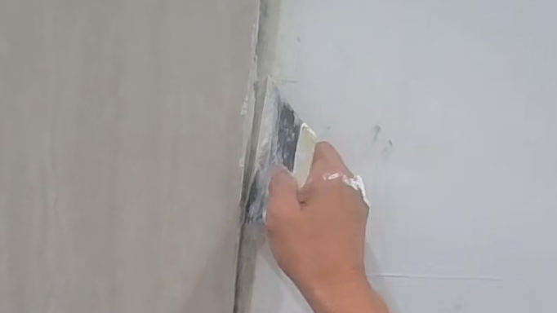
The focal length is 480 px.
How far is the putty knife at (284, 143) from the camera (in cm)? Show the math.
Edge pixels: (272, 80), (247, 223)
Physical size parallel to the image plane ≈ 12.7 cm
Apparent size = sqrt((272 - 247)^2 + (223 - 80)^2) = 145 px
Depth = focal length * physical size / apparent size = 480 * 12.7 / 145 = 42.0 cm
